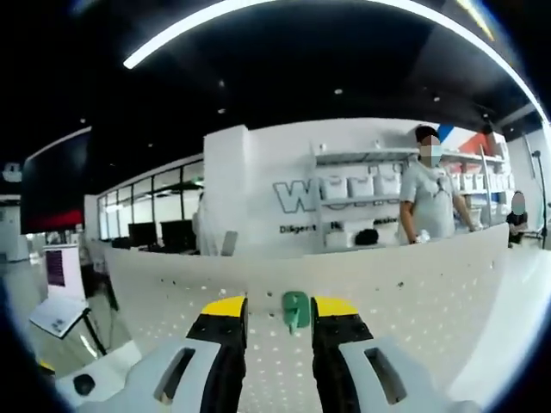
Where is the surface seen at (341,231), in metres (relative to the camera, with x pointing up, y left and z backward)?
(-0.222, -0.773, -2.161)

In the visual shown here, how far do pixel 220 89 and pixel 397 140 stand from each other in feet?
8.676

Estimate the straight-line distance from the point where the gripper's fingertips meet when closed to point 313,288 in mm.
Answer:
38

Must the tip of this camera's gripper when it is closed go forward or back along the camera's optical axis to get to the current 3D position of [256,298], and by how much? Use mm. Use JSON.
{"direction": "forward", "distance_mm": 41}

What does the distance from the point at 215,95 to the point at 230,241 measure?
73.69 inches

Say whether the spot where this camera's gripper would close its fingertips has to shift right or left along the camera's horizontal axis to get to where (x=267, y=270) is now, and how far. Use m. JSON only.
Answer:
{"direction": "left", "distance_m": 0.022}

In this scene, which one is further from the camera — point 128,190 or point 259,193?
point 128,190

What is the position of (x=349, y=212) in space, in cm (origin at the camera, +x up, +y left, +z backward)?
(0.2, -101.1, -246.2)

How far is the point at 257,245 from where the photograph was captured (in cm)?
276.1

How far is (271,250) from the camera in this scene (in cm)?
272.0

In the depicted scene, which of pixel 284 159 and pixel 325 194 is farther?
pixel 284 159

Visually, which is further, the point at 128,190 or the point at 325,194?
the point at 128,190

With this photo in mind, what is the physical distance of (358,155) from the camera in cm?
204.2

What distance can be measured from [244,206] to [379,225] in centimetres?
191.8

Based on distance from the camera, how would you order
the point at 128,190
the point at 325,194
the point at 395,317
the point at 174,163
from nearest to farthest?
the point at 395,317
the point at 325,194
the point at 174,163
the point at 128,190

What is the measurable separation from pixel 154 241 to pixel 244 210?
1574 mm

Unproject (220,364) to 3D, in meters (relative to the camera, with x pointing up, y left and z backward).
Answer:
(-0.053, 0.020, -0.045)

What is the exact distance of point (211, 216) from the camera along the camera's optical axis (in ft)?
8.541

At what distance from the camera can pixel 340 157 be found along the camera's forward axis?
82.13 inches

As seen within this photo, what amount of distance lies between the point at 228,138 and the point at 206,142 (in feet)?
1.361

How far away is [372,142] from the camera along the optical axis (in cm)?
236.2

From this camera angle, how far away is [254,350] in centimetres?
17.2

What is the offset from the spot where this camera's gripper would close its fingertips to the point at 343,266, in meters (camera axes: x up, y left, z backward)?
(0.008, -0.046, -0.022)

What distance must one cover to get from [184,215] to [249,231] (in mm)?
1922

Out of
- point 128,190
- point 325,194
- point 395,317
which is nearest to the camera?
point 395,317

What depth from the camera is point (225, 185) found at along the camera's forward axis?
2582 mm

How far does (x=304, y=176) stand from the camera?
2.605 metres
